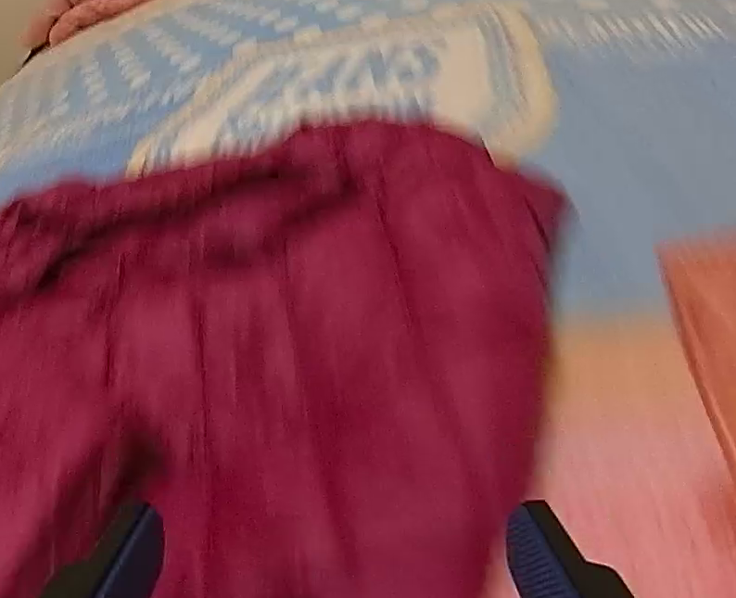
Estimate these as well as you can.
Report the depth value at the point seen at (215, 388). 21.3 cm
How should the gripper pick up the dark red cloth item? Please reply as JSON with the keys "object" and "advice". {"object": "dark red cloth item", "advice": "Pinch a fold of the fabric gently and lift slowly so it doesn't snag or drag the cover beneath it."}
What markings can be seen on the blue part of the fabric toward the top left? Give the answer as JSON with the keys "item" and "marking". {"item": "blue part of the fabric", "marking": "rows of pale dashes or spots"}
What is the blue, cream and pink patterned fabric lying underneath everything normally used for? Covering a bed
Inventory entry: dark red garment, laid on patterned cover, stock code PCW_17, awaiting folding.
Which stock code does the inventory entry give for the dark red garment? The stock code given for the dark red garment is PCW_17.
